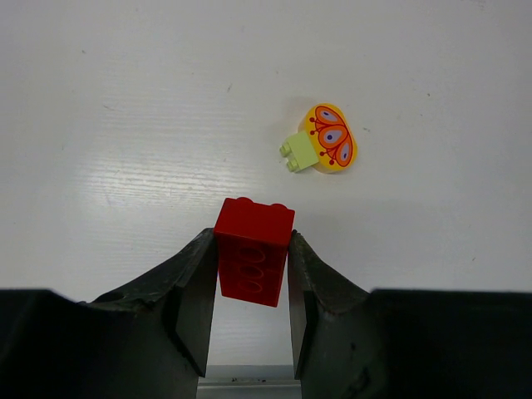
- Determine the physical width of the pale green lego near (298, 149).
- about 2.5 centimeters
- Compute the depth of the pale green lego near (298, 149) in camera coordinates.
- about 29.6 centimeters
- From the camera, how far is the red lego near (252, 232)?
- about 13.6 centimeters
